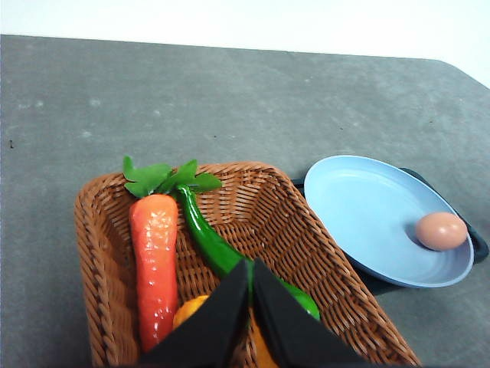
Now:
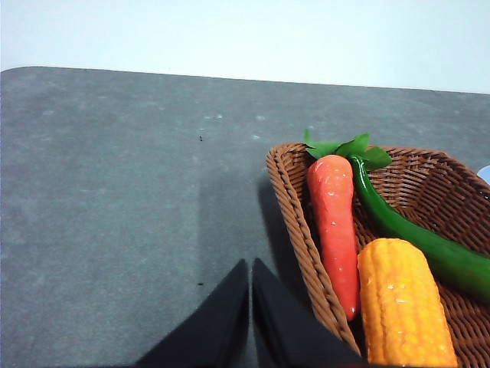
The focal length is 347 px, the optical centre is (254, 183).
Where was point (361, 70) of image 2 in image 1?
[216, 30]
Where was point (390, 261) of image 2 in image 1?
hidden
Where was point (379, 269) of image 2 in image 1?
hidden
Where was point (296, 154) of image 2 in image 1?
[117, 188]
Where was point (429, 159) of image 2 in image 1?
[260, 174]
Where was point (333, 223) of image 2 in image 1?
[150, 283]
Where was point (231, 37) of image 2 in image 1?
out of view
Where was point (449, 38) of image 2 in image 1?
out of view
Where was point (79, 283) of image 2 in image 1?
out of view
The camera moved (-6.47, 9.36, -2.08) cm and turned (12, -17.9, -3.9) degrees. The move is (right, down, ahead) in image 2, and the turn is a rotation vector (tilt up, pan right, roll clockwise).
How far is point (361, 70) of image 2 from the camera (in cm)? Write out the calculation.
In image 1: (216, 30)
Lens distortion: small
Corrected for the turn = (216, 30) rotated by (-12, 17.9, 3.9) degrees = (332, 111)
Disparity in y = 111 - 70 = 41 px
Pixels from centre = 111 - 183 = -72 px
Depth = (focal length * move down - pixels from centre * move ahead) / disparity = (347 * 9.36 - (-72) * (-2.08)) / 41 = (3247.92 - 149.76) / 41 = 3098.16 / 41 = 75.6 cm
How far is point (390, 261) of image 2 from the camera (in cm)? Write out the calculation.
In image 1: hidden, so can't triangulate
Depth: about 22.4 cm
